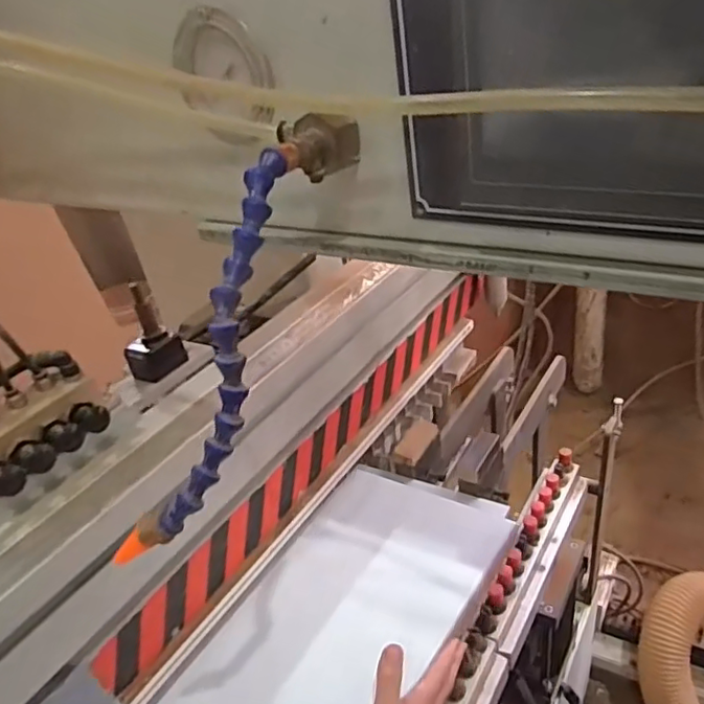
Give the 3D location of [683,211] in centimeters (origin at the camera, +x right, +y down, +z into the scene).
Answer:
(16.8, -6.9, 30.2)

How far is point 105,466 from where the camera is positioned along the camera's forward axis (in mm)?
507

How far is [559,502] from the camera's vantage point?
0.880 metres

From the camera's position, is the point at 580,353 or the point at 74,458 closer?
the point at 74,458

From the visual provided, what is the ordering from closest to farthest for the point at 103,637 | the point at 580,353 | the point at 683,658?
the point at 103,637, the point at 683,658, the point at 580,353

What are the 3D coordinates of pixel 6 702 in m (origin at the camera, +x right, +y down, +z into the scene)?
(-0.236, 0.247, 0.438)

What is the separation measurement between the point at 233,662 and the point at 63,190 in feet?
1.509

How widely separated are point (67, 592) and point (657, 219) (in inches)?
18.35

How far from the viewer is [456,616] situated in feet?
1.826

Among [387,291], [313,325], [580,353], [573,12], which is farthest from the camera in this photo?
[580,353]

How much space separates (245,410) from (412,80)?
0.342 m

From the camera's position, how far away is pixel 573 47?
0.307 metres

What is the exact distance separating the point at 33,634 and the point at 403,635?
11.78 inches

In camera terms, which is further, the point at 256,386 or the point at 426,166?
the point at 256,386

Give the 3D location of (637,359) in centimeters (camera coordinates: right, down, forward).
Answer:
(104.8, 3.5, 215.1)

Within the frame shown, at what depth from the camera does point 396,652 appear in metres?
0.491

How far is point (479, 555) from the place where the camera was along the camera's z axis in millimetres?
612

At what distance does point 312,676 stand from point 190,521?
0.175 metres

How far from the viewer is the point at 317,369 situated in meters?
0.679

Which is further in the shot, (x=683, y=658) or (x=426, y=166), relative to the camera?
(x=683, y=658)

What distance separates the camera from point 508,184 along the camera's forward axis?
35.4 centimetres

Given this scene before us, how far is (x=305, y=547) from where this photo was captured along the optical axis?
0.667m

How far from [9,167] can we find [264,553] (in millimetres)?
433
